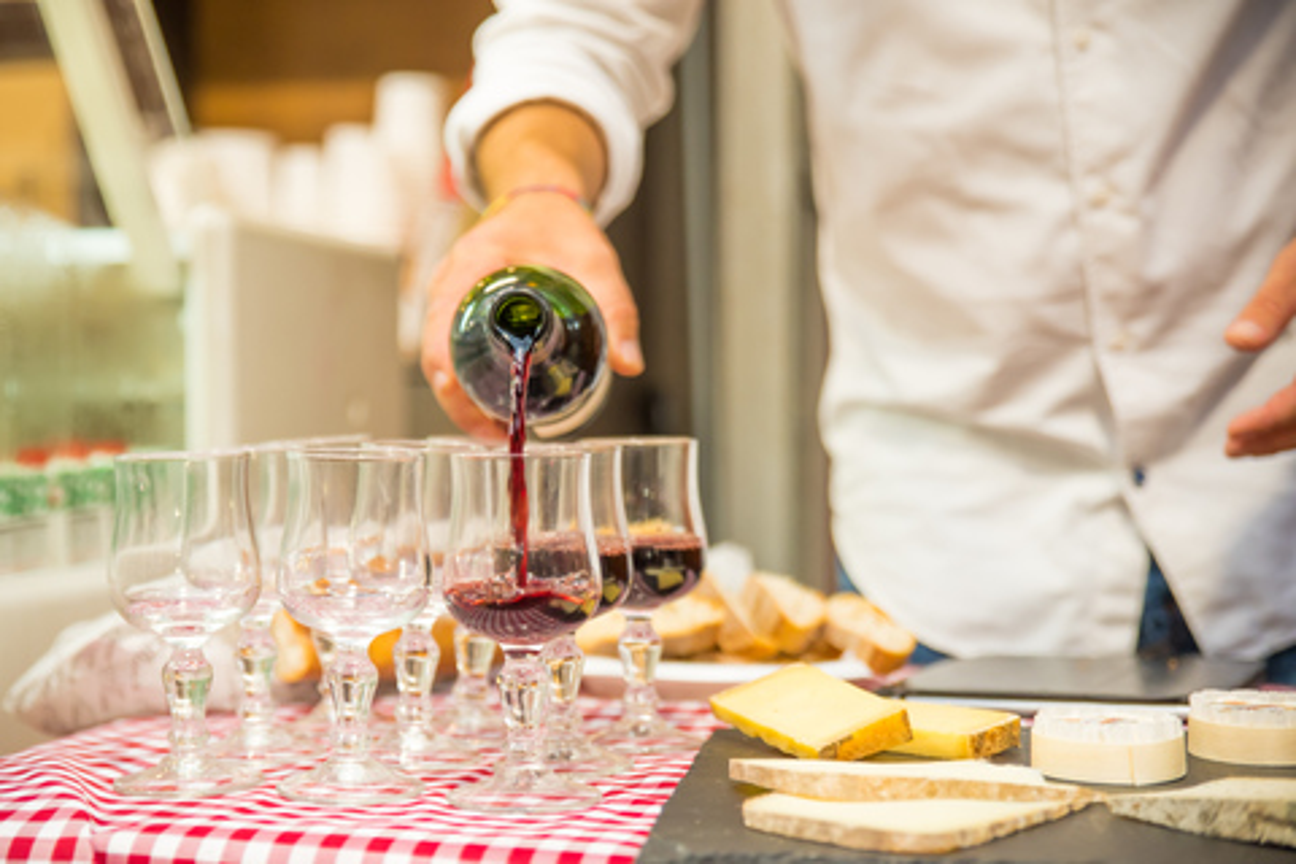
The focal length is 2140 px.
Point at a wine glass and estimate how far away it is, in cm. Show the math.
Position in the image: (522, 603)
Endpoints: (519, 454), (525, 811)
Size in pixels = √((525 − 519)² + (811 − 454)²) = 357 px
Actual size ≈ 14.3 cm
Depth = focal length × actual size ÷ size in pixels = 2140 × 14.3 ÷ 357 = 85.7 cm
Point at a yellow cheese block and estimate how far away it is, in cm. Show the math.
Position in the image: (814, 714)
Endpoints: (711, 697), (908, 730)
Size in pixels = √((908 − 711)² + (730 − 697)²) = 200 px
Actual size ≈ 8.1 cm
Depth = focal length × actual size ÷ size in pixels = 2140 × 8.1 ÷ 200 = 86.7 cm
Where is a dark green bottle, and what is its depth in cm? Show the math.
Position in the image: (533, 346)
Endpoints: (479, 282), (589, 417)
Size in pixels = √((589 − 479)² + (417 − 282)²) = 174 px
Actual size ≈ 7.6 cm
Depth = focal length × actual size ÷ size in pixels = 2140 × 7.6 ÷ 174 = 93.5 cm
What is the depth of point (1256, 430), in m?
0.996
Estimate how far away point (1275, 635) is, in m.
1.180
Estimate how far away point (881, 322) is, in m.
1.291
